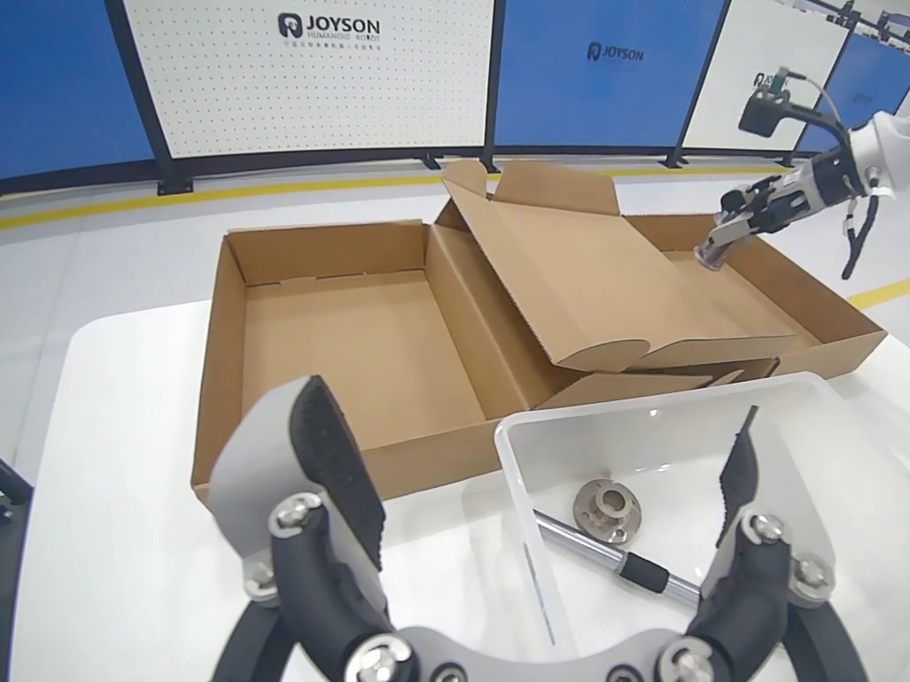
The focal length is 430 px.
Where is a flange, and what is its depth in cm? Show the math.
Position in the image: (610, 506)
Edge pixels: (575, 498), (640, 524)
Apparent span = √((640 − 575)² + (524 − 498)²) = 70 px
Real span ≈ 5.6 cm
Distance = focal length × real span / apparent span = 430 × 5.6 / 70 = 34.4 cm
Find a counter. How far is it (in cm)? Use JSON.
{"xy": [117, 584], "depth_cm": 28.1}
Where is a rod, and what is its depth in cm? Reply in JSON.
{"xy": [617, 560], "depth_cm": 32.4}
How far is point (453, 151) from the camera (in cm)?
204.4
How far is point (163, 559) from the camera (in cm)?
29.6
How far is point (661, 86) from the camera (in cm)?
222.8
